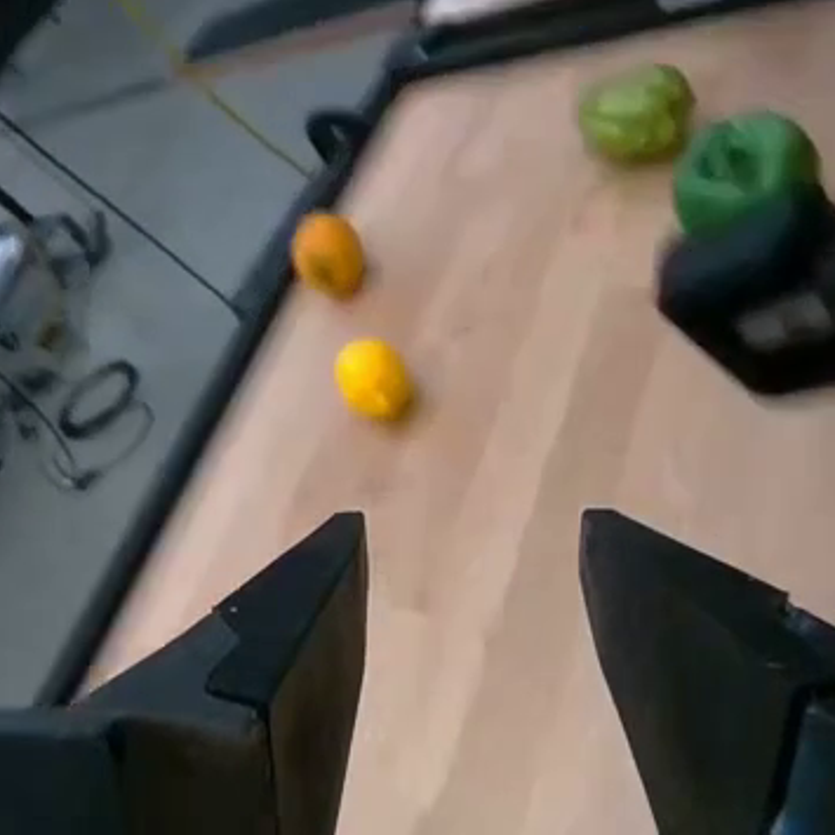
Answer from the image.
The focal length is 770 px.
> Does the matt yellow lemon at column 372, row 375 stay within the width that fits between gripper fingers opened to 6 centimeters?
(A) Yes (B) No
A
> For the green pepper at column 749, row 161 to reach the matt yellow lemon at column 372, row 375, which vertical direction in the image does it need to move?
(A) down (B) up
A
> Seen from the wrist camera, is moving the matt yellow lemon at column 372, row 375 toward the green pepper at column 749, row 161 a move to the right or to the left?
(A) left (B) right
B
